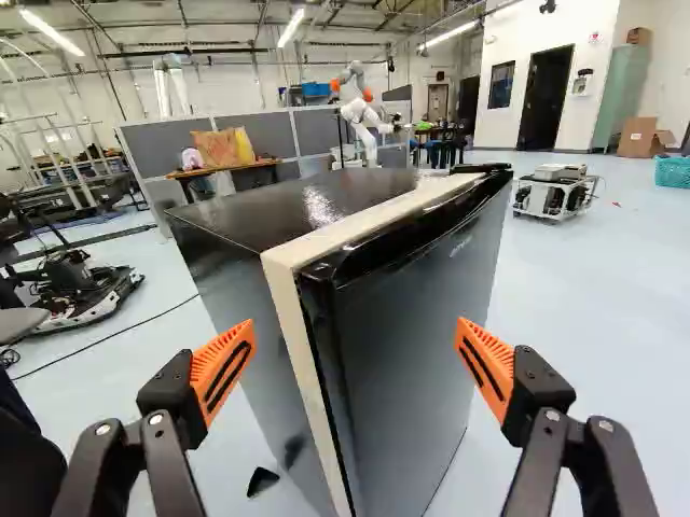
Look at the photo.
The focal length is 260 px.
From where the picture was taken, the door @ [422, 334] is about 0.326 meters away.
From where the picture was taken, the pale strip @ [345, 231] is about 0.245 meters away.
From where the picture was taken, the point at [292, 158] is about 3.098 meters away.
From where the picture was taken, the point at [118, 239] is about 3.333 meters away.
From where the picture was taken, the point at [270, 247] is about 0.231 meters away.
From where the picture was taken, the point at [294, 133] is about 2.953 meters away.
